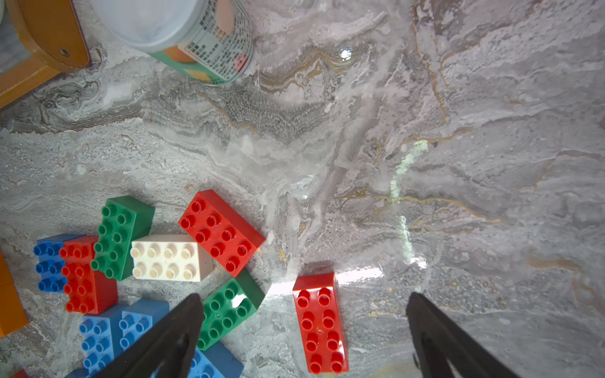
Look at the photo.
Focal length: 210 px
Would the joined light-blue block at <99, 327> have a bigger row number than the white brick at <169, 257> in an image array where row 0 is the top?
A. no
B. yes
B
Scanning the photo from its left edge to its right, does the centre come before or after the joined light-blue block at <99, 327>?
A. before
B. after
B
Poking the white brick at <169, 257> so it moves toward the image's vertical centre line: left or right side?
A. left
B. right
A
